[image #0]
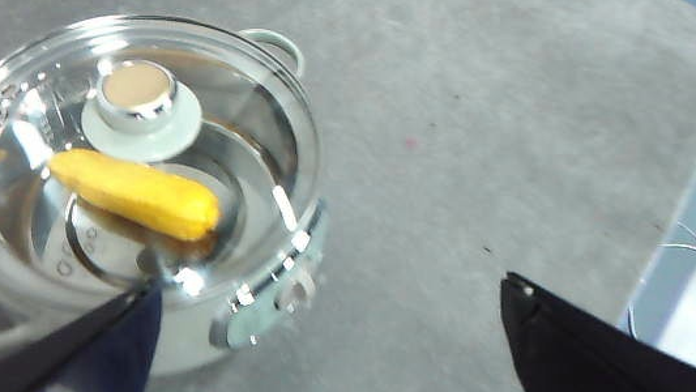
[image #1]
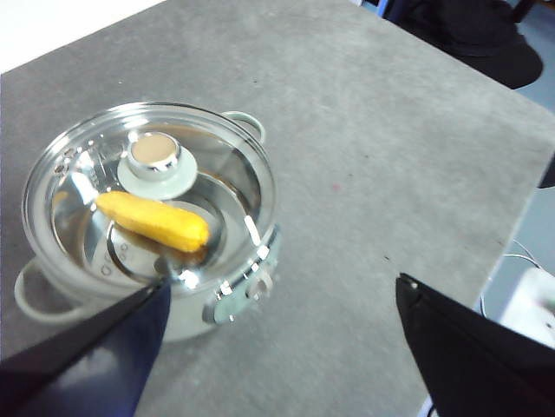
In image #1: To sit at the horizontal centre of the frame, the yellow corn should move right.
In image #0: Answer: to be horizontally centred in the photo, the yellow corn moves right.
